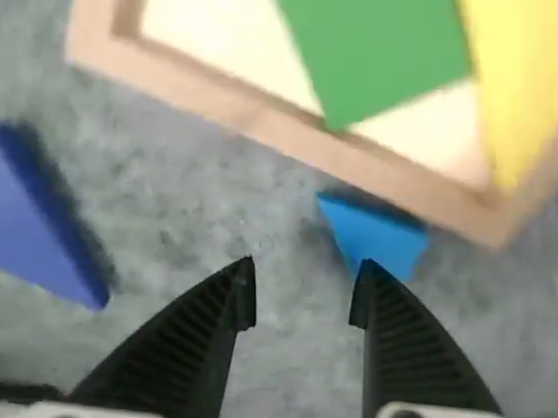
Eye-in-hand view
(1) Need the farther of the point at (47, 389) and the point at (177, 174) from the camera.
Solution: point at (47, 389)
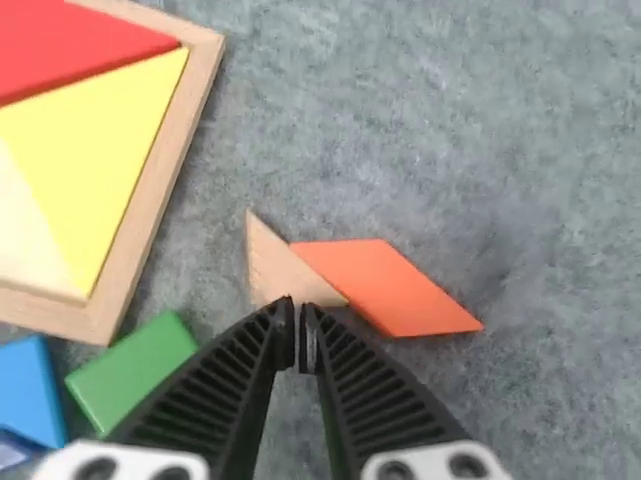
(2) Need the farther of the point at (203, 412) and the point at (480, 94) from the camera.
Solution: point at (480, 94)
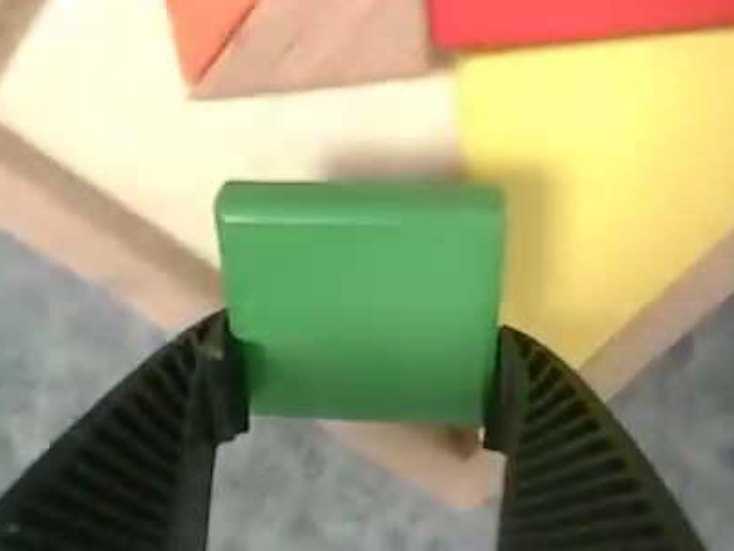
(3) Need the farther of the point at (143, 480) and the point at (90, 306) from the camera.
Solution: point at (90, 306)
